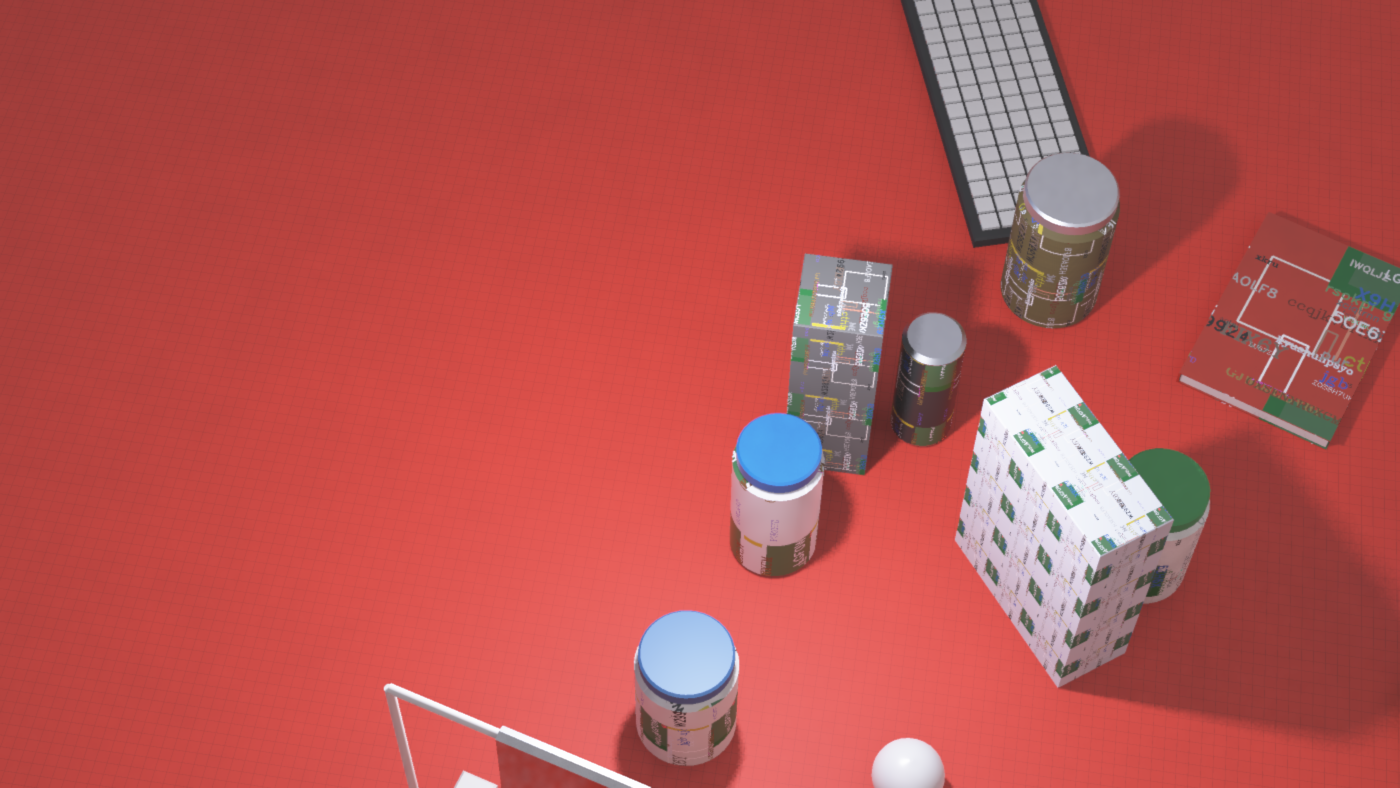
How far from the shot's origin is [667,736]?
175.2cm

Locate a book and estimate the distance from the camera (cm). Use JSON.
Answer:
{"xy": [1294, 330], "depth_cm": 201.4}

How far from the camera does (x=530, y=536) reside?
1.911 metres

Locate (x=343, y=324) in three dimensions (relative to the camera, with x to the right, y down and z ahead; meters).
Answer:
(-0.319, -0.062, 2.027)

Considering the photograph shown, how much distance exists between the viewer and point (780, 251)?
6.810 feet

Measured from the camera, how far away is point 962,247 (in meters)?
2.080

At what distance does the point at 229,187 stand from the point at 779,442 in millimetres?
639

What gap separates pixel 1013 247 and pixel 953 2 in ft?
1.172

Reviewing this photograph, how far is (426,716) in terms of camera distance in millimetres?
1820

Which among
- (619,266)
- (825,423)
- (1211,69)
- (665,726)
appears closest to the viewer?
(665,726)

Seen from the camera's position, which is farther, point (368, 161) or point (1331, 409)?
point (368, 161)

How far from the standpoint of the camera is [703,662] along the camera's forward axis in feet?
5.611

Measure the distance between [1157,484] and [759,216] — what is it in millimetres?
493

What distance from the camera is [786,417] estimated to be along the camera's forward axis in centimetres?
180.0

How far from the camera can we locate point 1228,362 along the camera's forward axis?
78.55 inches

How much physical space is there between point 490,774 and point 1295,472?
734 mm

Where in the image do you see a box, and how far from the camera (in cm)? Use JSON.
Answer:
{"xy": [838, 354], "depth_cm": 179.9}

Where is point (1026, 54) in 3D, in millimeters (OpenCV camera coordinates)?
(315, -327, 2185)

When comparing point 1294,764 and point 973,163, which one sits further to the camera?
point 973,163
